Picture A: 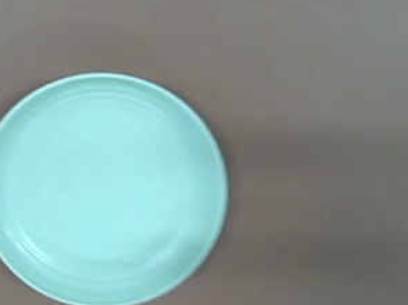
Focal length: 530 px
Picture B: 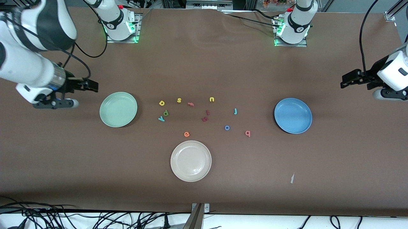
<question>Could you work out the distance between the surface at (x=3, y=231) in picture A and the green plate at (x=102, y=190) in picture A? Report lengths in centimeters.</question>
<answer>9.0</answer>
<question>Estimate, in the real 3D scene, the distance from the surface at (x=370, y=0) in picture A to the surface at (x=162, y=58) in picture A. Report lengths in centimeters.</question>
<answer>16.3</answer>
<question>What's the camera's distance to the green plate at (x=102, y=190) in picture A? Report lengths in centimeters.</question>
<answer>43.9</answer>
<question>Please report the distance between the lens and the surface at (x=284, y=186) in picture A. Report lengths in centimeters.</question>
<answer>46.6</answer>
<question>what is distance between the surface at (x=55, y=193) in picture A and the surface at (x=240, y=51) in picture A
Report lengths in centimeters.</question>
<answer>18.8</answer>
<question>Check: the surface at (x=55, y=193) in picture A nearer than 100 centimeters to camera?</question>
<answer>yes</answer>
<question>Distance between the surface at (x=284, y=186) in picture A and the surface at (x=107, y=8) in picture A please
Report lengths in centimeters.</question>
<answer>20.6</answer>
